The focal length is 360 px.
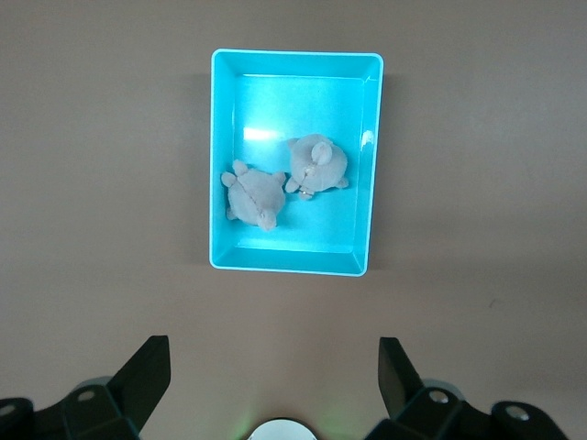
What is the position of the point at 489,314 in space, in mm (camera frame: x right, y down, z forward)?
(355, 167, 649)

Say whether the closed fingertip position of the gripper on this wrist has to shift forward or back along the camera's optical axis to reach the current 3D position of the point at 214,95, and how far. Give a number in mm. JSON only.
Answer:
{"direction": "forward", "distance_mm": 347}

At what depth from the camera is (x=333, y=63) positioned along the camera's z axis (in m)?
0.53

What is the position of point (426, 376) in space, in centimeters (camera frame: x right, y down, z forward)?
(24.7, 29.1, 67.4)

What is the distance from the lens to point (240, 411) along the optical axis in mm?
702

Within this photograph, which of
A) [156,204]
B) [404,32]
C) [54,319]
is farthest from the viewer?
[54,319]

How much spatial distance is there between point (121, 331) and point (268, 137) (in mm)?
466

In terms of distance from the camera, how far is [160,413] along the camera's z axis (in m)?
0.71

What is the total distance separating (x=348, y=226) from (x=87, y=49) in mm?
542

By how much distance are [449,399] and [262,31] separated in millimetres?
614

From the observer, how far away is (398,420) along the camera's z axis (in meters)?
0.10

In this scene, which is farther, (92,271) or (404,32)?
(92,271)

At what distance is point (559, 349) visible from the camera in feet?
2.15

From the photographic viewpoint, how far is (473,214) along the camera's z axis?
61.9 cm

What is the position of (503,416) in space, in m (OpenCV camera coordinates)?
(0.057, 0.053, 0.096)

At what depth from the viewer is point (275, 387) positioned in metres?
0.69

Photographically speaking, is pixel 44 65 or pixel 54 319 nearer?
pixel 44 65

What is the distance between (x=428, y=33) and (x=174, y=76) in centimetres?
42.7

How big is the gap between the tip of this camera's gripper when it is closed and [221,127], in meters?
0.46

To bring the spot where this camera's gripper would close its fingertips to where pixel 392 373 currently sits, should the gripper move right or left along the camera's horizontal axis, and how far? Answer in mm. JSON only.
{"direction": "right", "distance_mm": 45}

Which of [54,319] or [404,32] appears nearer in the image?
[404,32]

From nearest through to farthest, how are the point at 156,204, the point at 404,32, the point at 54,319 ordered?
the point at 404,32
the point at 156,204
the point at 54,319

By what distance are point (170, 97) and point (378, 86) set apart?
350 millimetres

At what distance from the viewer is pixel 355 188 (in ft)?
2.03

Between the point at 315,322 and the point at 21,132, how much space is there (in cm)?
63.0

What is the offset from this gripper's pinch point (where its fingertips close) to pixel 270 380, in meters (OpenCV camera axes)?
(-0.041, 0.243, 0.524)

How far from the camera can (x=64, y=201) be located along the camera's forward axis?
2.117 ft
